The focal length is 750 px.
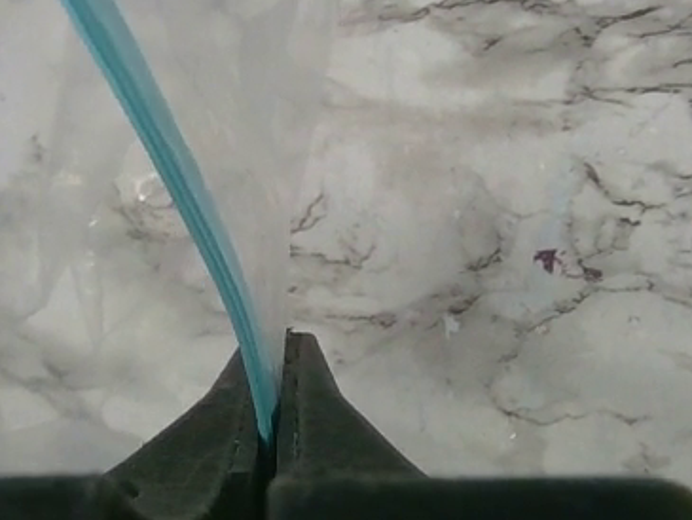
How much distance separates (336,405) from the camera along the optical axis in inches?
4.03

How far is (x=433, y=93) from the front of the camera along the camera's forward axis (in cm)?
29.8

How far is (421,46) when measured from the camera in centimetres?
29.9

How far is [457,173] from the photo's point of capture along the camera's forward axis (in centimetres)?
29.6

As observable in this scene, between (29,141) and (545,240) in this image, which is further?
(29,141)

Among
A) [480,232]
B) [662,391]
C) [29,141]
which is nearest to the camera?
[662,391]

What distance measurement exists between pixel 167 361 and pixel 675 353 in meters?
0.222

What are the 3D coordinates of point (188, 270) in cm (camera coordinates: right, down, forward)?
(-7.4, 0.5, 34.8)

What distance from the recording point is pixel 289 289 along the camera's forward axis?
0.327m

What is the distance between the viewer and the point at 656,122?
0.875ft

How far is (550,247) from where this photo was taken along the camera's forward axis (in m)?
0.283

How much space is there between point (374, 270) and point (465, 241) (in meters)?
0.040

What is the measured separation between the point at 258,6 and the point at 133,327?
6.43 inches

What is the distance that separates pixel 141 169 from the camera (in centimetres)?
35.6

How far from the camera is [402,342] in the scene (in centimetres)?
30.8

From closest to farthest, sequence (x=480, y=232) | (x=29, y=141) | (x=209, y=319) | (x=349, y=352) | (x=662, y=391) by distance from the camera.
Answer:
(x=662, y=391) → (x=480, y=232) → (x=349, y=352) → (x=209, y=319) → (x=29, y=141)

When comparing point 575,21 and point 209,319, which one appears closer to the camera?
point 575,21

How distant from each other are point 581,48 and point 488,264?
0.087m

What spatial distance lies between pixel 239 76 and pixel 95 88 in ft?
0.276

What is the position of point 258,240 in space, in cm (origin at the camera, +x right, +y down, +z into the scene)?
(-3.9, -0.9, 33.1)

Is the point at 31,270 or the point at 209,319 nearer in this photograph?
the point at 209,319

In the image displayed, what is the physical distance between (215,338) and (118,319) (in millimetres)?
57

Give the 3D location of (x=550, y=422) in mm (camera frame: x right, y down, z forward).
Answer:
(78, 62, 286)
